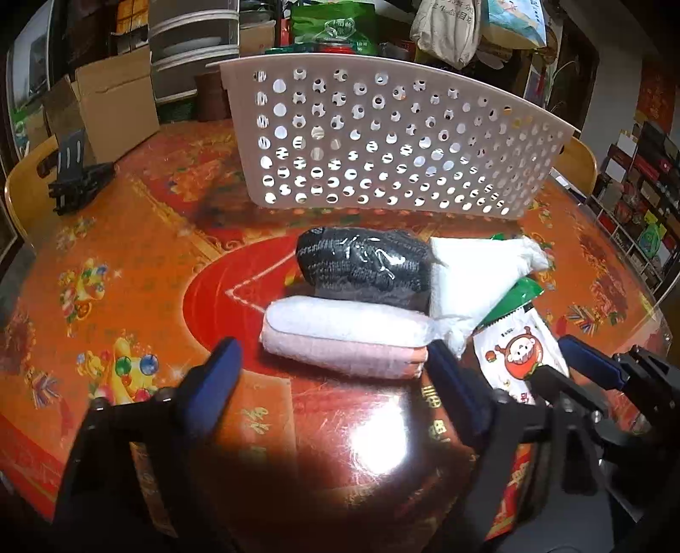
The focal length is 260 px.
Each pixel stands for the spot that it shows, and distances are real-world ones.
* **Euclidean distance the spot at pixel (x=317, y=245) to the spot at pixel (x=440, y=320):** 7.0 cm.
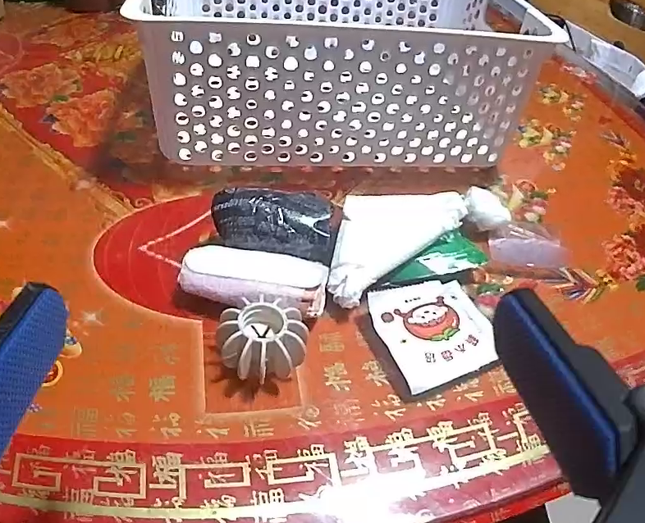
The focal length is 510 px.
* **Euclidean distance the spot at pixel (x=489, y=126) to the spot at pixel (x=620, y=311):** 16.3 cm.
